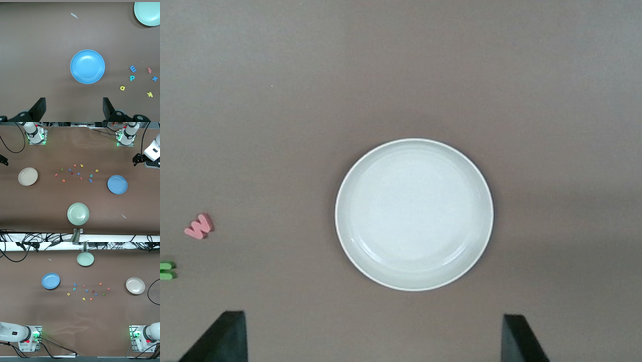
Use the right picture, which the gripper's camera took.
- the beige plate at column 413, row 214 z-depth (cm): 56.9
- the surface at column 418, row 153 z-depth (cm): 54.9
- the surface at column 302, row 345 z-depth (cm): 61.3
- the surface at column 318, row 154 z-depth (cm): 55.9
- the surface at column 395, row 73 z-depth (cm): 53.7
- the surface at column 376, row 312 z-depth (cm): 60.1
